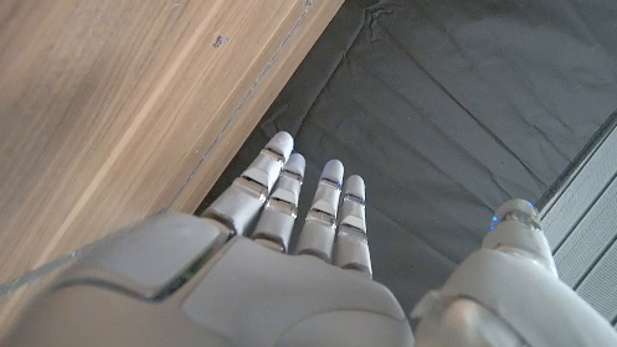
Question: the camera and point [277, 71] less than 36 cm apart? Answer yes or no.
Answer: No.

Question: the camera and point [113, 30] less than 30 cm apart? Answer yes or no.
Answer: Yes.

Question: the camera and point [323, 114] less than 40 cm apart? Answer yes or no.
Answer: No.

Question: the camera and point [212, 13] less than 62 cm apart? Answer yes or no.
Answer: Yes.

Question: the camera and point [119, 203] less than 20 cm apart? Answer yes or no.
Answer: No.

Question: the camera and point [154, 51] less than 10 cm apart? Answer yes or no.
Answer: No.

